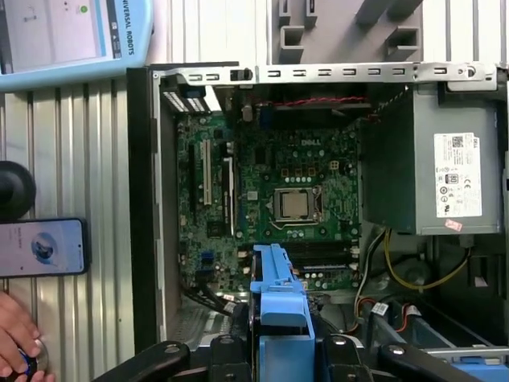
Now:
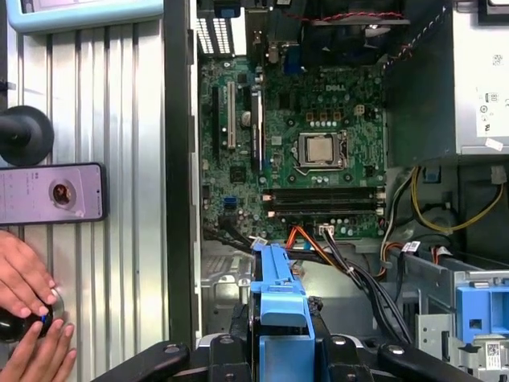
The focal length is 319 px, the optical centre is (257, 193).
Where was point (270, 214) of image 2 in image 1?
[245, 271]
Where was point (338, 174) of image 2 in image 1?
[313, 228]
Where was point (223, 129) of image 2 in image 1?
[200, 186]
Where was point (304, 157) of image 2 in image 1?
[279, 212]
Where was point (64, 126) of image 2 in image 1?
[46, 181]
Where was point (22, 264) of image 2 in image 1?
[4, 320]
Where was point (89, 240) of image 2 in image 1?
[72, 292]
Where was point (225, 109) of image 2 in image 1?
[202, 165]
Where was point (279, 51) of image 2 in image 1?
[253, 109]
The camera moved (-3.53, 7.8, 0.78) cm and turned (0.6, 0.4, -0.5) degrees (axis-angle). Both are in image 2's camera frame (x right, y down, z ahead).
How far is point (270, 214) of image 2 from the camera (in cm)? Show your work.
In image 1: (245, 271)
Lens distortion: small
With the camera's turn undone = (245, 271) rotated by (-0.6, -0.4, 0.5) degrees = (242, 274)
Parallax in y = 274 − 214 = 60 px
Pixels from centre = 274 − 193 = 81 px
Depth = (focal length × move down − pixels from centre × move ahead) ÷ parallax = (319 × 7.8 − 81 × 0.78) ÷ 60 = (2488.2 − 63.18) ÷ 60 = 2425.02 ÷ 60 = 40.4 cm
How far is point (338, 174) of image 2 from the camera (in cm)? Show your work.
In image 1: (313, 228)
Lens distortion: small
With the camera's turn undone = (313, 228) rotated by (-0.6, -0.4, 0.5) degrees = (310, 232)
Parallax in y = 232 − 174 = 58 px
Pixels from centre = 232 − 193 = 39 px
Depth = (focal length × move down − pixels from centre × move ahead) ÷ parallax = (319 × 7.8 − 39 × 0.78) ÷ 58 = (2488.2 − 30.42) ÷ 58 = 2457.78 ÷ 58 = 42.4 cm
